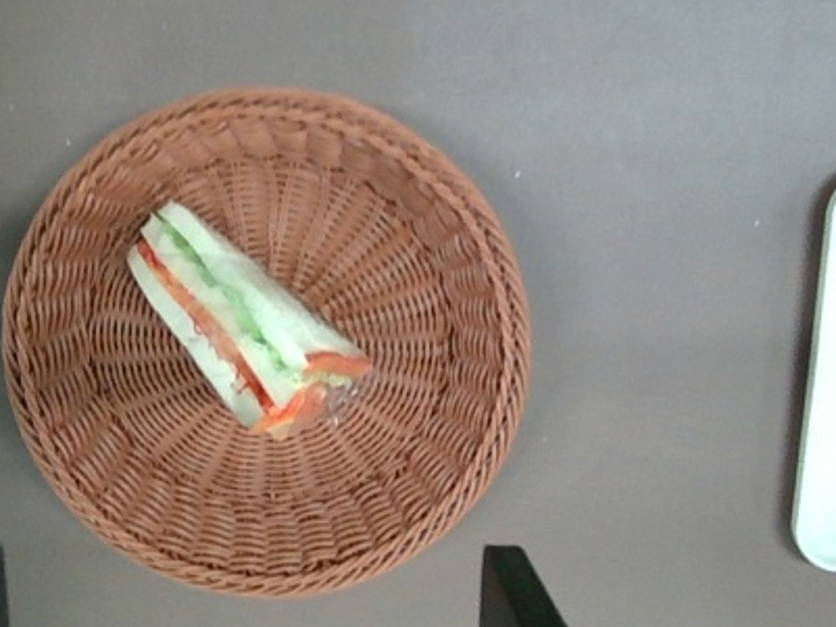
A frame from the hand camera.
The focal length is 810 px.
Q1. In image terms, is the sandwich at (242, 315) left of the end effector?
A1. yes

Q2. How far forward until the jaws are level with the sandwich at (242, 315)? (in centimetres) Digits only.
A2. 24.2

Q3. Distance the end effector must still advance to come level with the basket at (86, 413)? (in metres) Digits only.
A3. 0.322

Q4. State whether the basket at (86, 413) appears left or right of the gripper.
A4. left

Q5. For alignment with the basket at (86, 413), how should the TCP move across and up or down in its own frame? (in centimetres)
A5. left: 12.2 and down: 7.2

